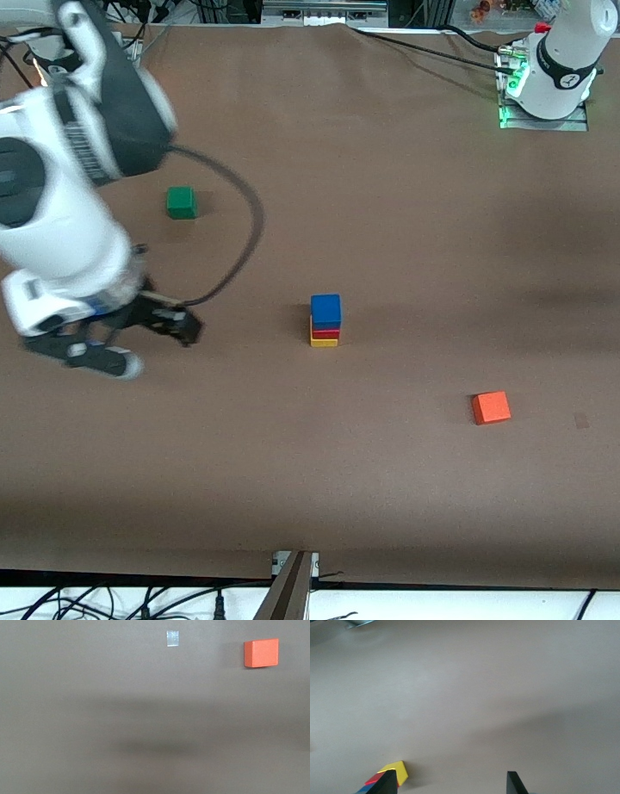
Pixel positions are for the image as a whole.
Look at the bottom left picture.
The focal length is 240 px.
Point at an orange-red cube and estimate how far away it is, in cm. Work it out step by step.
Location: (262, 653)
Endpoints: (244, 654), (278, 652)
Size in pixels = √((278 - 244)² + (654 - 652)²) = 34 px
Real size ≈ 6.4 cm
Distance = focal length · real size / size in pixels = 240 · 6.4 / 34 = 45.2 cm
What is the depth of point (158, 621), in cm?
48.4
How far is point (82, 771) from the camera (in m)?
0.57
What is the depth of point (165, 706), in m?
0.53
